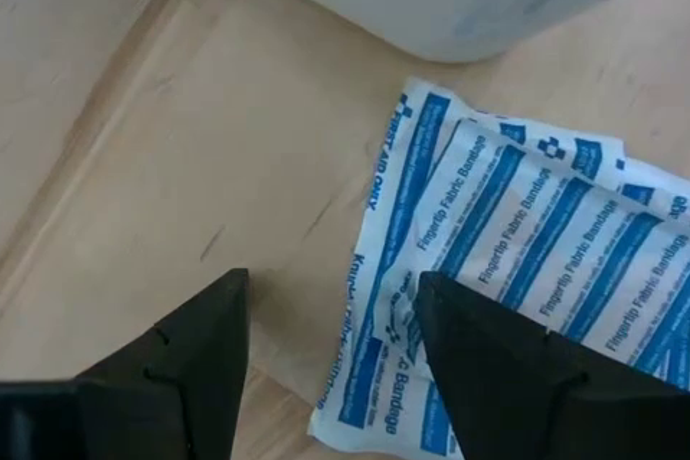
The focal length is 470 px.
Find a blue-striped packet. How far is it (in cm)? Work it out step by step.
Pixel: (553, 245)
Edges: (411, 230), (663, 355)
Size in pixels = √((663 − 411)² + (355 − 230)²) = 281 px
Actual size ≈ 6.5 cm
Distance = focal length × actual size / size in pixels = 470 × 6.5 / 281 = 10.9 cm
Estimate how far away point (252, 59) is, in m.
0.110
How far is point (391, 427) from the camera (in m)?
0.104
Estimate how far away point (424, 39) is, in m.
0.097
